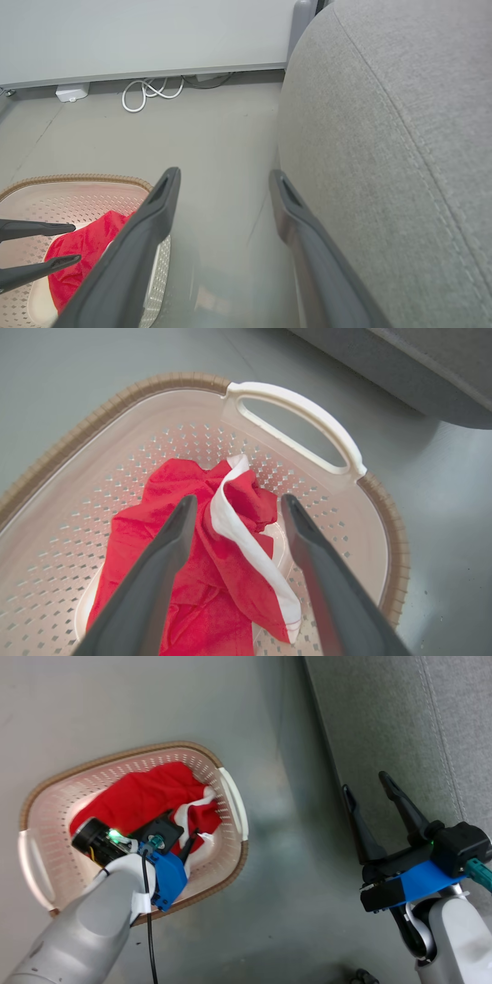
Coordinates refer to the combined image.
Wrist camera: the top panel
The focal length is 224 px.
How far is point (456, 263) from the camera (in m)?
0.098
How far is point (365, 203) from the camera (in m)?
0.146
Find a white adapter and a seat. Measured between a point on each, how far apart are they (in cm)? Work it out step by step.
White adapter: at (71, 92), depth ≈ 72.3 cm
Seat: at (415, 137), depth ≈ 13.4 cm
Gap in the image plane ≈ 66.0 cm
Depth gap = 72.3 - 13.4 = 58.9 cm
Total distance = sqrt(gap in the image plane^2 + depth gap^2) = sqrt(66.0^2 + 58.9^2) = 88.5 cm
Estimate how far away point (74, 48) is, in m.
0.605
